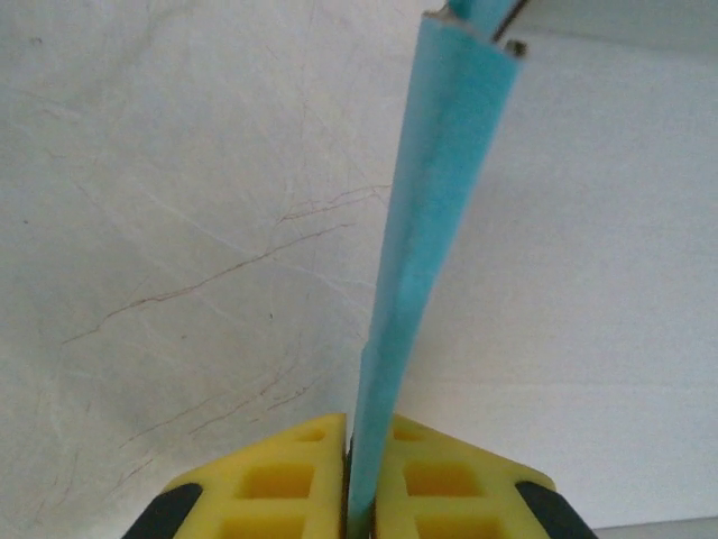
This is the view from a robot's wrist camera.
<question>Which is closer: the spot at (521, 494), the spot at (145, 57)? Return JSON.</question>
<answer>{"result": "spot at (521, 494)"}</answer>
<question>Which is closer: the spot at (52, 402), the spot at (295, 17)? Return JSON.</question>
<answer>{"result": "spot at (52, 402)"}</answer>
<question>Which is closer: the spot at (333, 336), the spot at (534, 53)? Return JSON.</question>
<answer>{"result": "spot at (333, 336)"}</answer>
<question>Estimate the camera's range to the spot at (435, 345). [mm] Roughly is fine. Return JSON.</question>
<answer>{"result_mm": 132}</answer>
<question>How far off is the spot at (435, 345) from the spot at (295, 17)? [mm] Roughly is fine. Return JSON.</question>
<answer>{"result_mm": 100}</answer>
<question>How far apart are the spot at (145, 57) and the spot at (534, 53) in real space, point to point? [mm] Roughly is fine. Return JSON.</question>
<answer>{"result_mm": 116}</answer>
